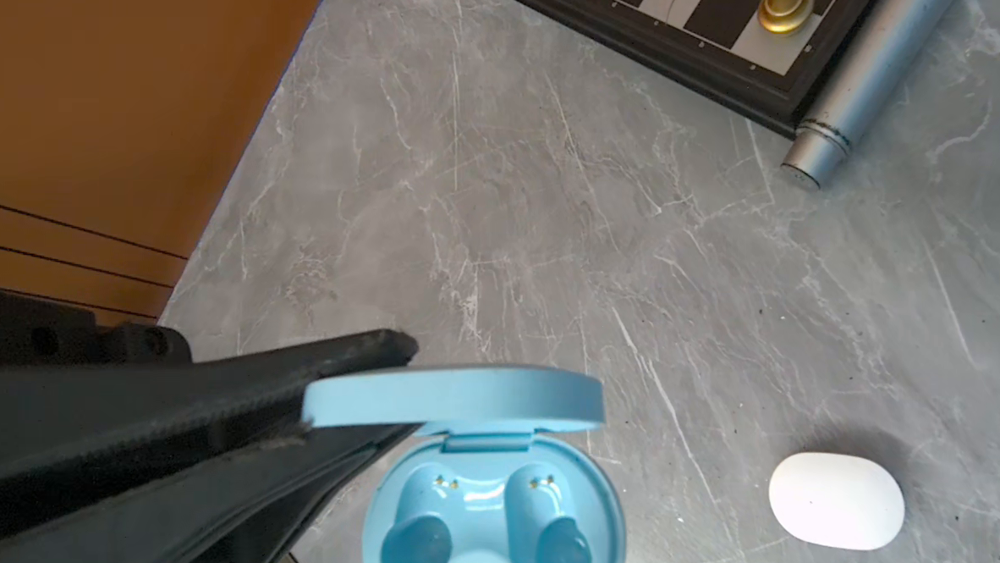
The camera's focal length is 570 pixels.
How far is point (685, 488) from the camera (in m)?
0.33
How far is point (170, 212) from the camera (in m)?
0.60
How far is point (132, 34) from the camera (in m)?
0.52
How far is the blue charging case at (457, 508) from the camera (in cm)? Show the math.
Real size ≈ 5.6 cm
Opposite edges: (365, 524), (610, 483)
Size in the image = √((610 - 365)² + (524 - 483)²) = 248 px
Distance from the camera = focal length × real size / size in the image = 570 × 5.6 / 248 = 12.9 cm
